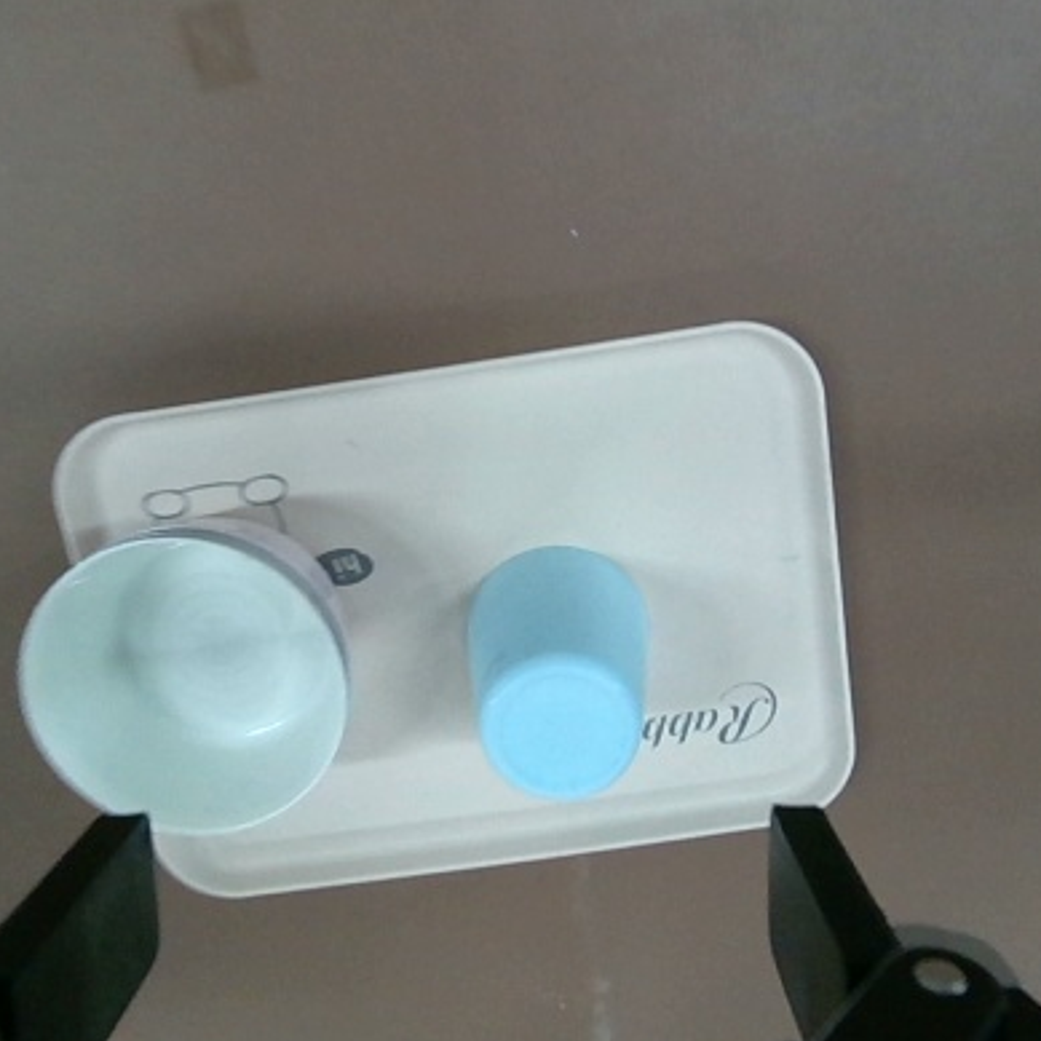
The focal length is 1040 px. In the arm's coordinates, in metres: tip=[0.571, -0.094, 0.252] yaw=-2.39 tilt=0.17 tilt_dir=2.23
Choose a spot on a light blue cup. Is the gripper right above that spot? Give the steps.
Light blue cup: pixel (557, 643)
Spot straight below the gripper: (516, 424)
Gap right in the picture ~ 0.015 m
Gap up in the picture ~ -0.058 m
Picture right, in the arm's axes = (cos(yaw), sin(yaw)) = (cos(-2.39), sin(-2.39)) = (-0.731, -0.683)
Picture up, in the arm's axes = (-sin(yaw), cos(yaw)) = (0.683, -0.731)
Move = gap right * picture right + gap up * picture up = 0.015 * (-0.731, -0.683) + (-0.058) * (0.683, -0.731) = (-0.051, 0.032) m
New position = tip + move = (0.571, -0.094) + (-0.051, 0.032) = (0.520, -0.062) m
Length of the move = sqrt((-0.051)**2 + 0.032**2) = 0.060 m
Lined up (within 0.02 m)? 0.060 >= 0.02, so no
